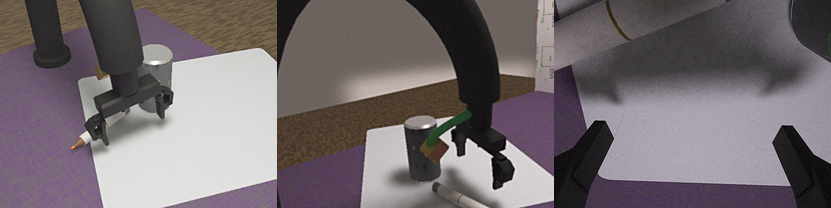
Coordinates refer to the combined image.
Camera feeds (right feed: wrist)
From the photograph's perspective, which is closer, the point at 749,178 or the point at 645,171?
the point at 645,171

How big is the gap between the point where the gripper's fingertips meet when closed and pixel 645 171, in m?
0.124

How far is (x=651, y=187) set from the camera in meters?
0.223

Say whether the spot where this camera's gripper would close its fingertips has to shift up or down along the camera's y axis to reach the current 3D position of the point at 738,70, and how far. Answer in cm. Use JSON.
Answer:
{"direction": "up", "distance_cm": 4.0}

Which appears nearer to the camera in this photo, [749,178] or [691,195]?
[749,178]

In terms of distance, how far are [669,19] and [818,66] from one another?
0.107 meters

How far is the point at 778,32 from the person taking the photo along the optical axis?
0.094 meters

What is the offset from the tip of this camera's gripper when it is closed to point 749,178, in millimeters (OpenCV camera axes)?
(80, 87, 126)

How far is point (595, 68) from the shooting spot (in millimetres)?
100

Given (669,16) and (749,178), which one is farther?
(749,178)

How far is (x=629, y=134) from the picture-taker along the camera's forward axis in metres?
0.144

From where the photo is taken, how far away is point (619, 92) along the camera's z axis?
11.3cm

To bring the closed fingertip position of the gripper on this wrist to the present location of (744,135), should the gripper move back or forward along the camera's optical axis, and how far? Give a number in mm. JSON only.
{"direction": "forward", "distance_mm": 58}

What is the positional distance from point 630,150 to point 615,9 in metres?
0.131

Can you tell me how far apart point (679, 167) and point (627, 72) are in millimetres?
131

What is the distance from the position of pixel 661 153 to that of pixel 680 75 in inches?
3.75

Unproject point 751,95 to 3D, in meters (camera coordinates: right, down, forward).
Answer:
(0.046, -0.007, 0.124)

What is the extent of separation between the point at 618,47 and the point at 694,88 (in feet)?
0.179

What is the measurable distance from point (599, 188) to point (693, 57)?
218 millimetres

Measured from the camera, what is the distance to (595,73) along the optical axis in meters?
0.102

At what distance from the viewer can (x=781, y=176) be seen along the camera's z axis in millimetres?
227

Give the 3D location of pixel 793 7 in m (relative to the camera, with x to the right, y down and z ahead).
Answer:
(0.051, -0.048, 0.080)

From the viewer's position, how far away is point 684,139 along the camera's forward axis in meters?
0.155

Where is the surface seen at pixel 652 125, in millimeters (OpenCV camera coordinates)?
(-35, 19, 139)

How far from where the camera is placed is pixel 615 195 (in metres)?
0.231

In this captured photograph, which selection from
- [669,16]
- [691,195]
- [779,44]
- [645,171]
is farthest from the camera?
[691,195]

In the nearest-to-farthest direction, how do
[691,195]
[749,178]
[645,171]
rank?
[645,171] → [749,178] → [691,195]
